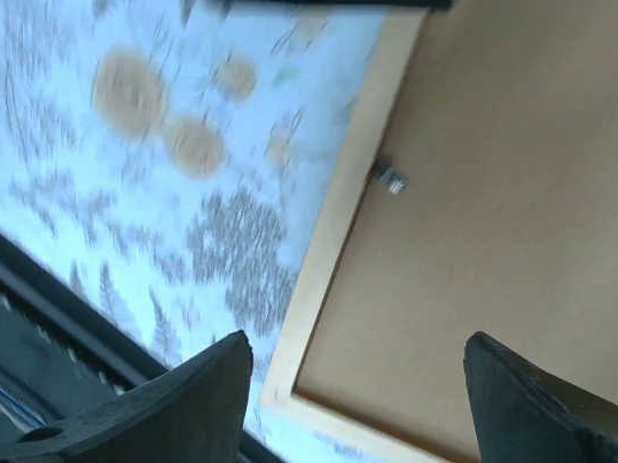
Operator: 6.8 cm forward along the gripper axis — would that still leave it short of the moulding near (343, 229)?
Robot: Yep
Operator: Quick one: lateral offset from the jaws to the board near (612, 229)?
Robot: Right by 11.2 cm
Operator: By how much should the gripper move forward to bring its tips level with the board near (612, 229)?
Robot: 7.4 cm
